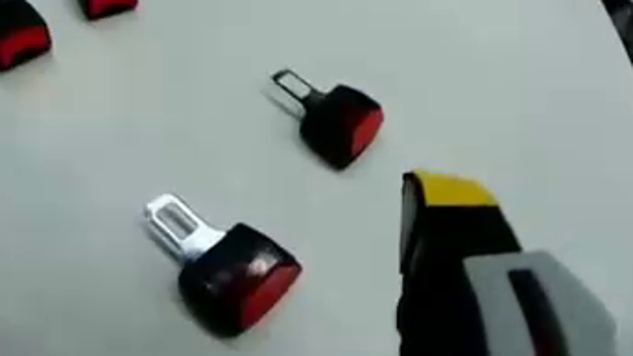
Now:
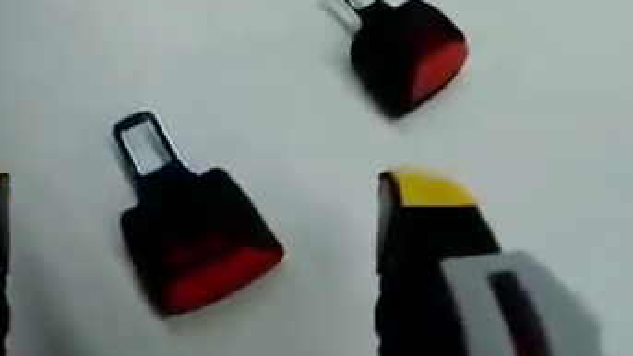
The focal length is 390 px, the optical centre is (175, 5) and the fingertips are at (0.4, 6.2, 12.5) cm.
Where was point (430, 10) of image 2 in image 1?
[353, 92]
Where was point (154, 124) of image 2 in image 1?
[176, 201]
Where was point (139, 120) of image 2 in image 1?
[163, 201]
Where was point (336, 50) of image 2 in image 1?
[287, 130]
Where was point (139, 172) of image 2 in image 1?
[178, 238]
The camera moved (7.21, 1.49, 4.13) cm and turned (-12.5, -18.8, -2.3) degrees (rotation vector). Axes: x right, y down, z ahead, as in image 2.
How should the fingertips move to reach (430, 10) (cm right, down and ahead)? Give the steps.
Match in image 1: (353, 92)
Lens distortion: too large to triangulate
Depth ≈ 16.3 cm
Right of the camera ≈ 12.6 cm
Down from the camera ≈ 0.3 cm
From the fingertips = (right, down, depth) − fingertips = (12.6, 0.3, 16.3) − (0.4, 6.2, 12.5) = (12.2, -5.9, 3.8) cm
Between the fingers? no
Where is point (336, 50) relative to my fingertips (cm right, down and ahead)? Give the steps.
Match in image 1: (287, 130)
Lens distortion: small
Without the rotation = (287, 130) rotated by (12.5, 18.8, 2.3) degrees = (432, 60)
Disparity in x = 432 − 336 = 96 px
Pixels from centre = 432 − 175 = 257 px
Depth = (focal length × move right − pixels from centre × move ahead) ÷ disparity = (390 × 7.21 − 257 × 4.13) ÷ 96 = (2811.9 − 1061.41) ÷ 96 = 1750.49 ÷ 96 = 18.2 cm
Right of the camera ≈ 8.0 cm
Down from the camera ≈ 2.3 cm
From the fingertips = (right, down, depth) − fingertips = (8.0, 2.3, 18.2) − (0.4, 6.2, 12.5) = (7.6, -3.9, 5.7) cm
Between the fingers? no
